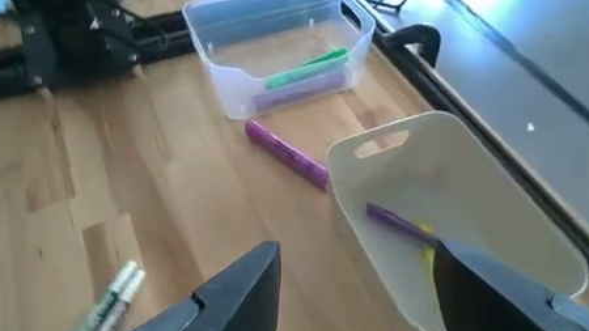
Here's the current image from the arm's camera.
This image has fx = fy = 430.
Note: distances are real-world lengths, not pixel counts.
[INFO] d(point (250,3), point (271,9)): 0.03 metres
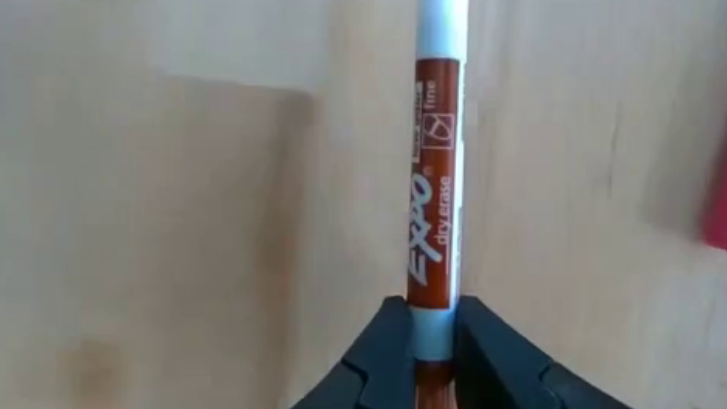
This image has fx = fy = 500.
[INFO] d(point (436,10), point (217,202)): 0.07 metres
